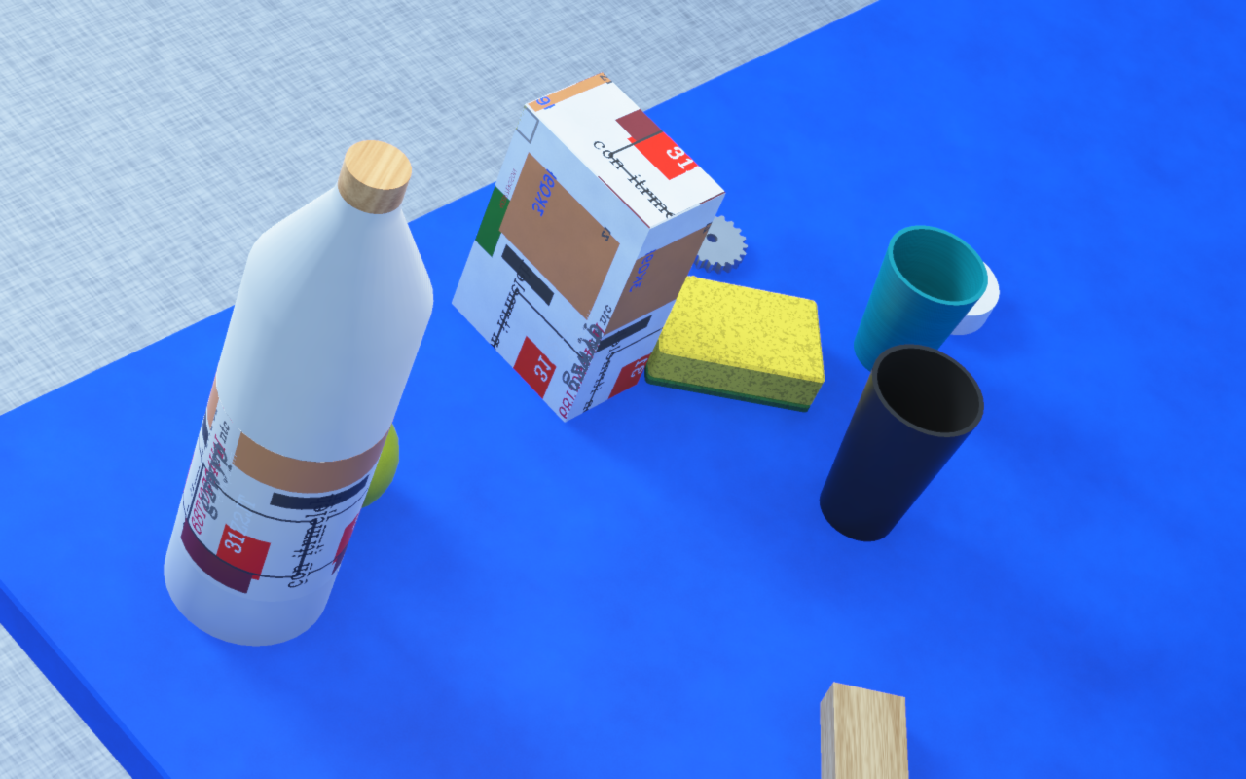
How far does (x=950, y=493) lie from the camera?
151.5 centimetres

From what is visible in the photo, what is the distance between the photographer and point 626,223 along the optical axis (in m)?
1.351

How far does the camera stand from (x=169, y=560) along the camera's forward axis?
1.293 meters

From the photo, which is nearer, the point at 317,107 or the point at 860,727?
the point at 860,727

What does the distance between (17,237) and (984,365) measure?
128.5cm

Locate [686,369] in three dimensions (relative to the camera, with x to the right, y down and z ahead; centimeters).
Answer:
(3.8, -1.2, 148.9)

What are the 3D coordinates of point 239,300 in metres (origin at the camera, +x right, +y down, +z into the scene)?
(-0.176, -0.041, 1.151)

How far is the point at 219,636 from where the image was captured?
4.228 feet

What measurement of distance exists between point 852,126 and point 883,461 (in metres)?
0.378

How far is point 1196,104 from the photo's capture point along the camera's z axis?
185.2 cm

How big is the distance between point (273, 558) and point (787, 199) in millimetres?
538

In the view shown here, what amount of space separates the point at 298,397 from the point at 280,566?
0.128 metres

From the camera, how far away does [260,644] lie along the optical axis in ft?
4.244

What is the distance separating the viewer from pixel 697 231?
138.8 cm

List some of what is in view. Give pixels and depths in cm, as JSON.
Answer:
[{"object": "bottle", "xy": [301, 406], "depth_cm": 115.3}, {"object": "box", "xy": [585, 244], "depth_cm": 138.3}]

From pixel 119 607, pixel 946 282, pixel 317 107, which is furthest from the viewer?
pixel 317 107

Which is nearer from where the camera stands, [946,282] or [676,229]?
[676,229]

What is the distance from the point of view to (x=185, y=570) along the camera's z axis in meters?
1.273
